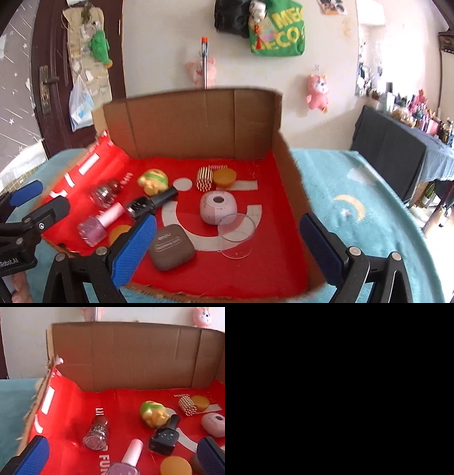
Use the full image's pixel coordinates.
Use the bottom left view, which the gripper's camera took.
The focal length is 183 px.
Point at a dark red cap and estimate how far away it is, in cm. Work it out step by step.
Position in the image: (97, 434)
Endpoints: (86, 433), (107, 433)
Size in the image = 107 - 86 = 21 px
Real size ≈ 2.7 cm
Depth = focal length * real size / size in the image = 183 * 2.7 / 21 = 23.5 cm
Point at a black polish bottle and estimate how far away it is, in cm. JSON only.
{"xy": [165, 437], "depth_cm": 22.4}
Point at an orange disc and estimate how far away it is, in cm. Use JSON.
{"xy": [176, 471], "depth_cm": 18.2}
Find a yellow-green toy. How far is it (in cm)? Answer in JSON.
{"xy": [153, 415], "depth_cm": 25.4}
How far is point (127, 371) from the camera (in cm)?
34.7
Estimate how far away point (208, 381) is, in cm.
38.6
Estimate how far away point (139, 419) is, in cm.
28.6
